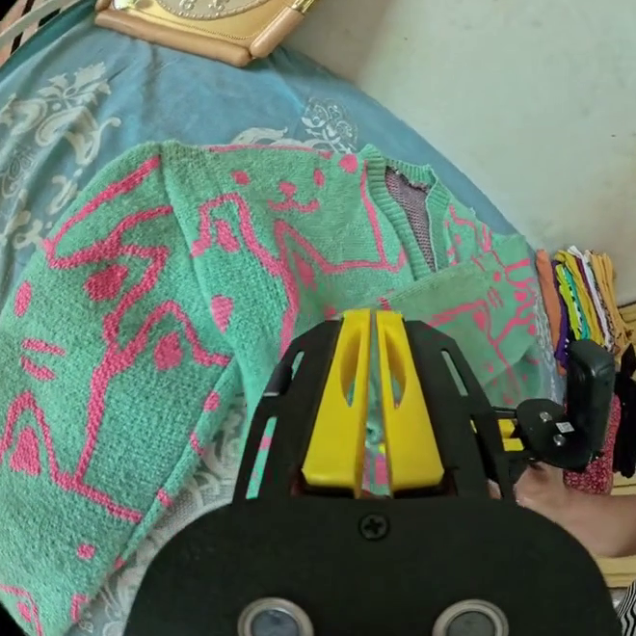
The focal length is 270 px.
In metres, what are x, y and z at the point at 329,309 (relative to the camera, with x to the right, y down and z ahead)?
(0.011, -0.009, 0.282)

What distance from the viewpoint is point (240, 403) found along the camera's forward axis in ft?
0.757

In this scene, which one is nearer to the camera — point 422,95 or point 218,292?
point 218,292

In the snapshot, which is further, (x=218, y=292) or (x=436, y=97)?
(x=436, y=97)

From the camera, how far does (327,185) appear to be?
0.332m

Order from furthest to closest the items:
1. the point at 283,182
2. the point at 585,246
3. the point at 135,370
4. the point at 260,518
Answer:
the point at 585,246
the point at 283,182
the point at 135,370
the point at 260,518

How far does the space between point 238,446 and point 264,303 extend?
4.94 inches

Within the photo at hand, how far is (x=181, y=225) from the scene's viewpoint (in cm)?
21.4

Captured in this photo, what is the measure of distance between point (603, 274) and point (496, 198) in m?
0.480

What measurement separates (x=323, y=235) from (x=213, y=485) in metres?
0.277

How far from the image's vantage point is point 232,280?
21.6 cm

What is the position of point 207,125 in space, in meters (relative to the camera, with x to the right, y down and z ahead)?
(-0.150, -0.237, 0.282)

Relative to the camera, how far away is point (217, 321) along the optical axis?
0.209m

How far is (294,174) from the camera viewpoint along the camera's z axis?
303mm

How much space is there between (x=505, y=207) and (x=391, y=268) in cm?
70.8

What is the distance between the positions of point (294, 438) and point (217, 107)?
1.342 feet

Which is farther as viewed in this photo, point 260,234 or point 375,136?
point 375,136

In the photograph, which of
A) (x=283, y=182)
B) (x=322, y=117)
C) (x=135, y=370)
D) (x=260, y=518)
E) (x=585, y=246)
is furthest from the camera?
(x=585, y=246)

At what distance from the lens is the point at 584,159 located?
1.455 ft

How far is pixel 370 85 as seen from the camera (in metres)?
0.479

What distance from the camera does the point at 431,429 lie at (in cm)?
6.8

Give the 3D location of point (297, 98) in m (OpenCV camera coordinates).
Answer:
(-0.053, -0.365, 0.372)

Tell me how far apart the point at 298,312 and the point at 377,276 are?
0.478ft
